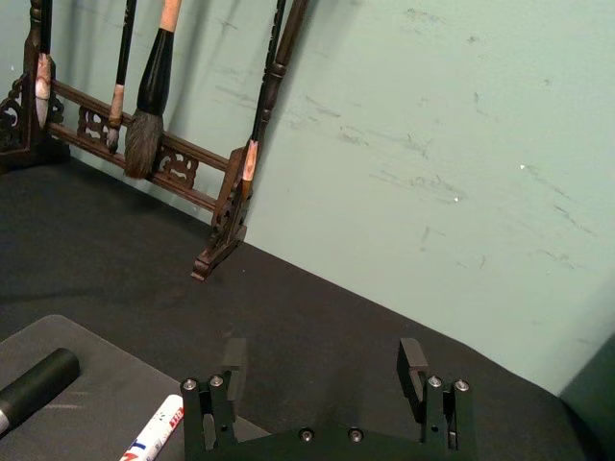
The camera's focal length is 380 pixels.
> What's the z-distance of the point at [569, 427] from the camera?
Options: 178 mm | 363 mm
363 mm
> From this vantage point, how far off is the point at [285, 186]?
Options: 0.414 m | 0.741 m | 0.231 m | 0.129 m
0.414 m
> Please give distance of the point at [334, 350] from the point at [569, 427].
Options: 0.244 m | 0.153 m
0.244 m
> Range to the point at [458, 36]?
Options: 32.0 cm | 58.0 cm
32.0 cm
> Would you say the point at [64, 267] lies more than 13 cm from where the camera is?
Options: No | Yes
Yes
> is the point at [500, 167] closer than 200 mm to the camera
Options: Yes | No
No
